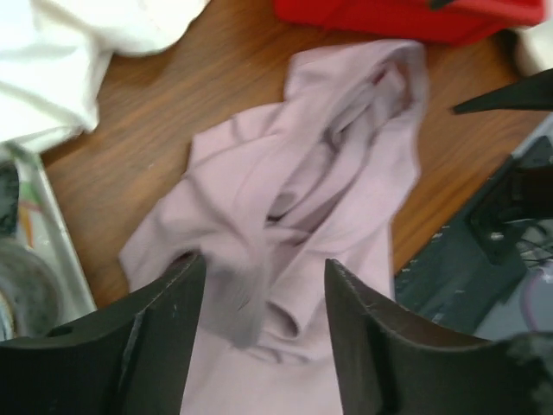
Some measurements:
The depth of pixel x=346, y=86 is 27 centimetres.
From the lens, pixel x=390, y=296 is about 30 centimetres away.
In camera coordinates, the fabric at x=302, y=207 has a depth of 24 centimetres.
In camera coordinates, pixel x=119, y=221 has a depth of 23 centimetres.
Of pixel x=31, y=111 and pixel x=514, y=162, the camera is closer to pixel x=31, y=111.
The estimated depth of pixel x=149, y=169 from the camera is 24 centimetres.
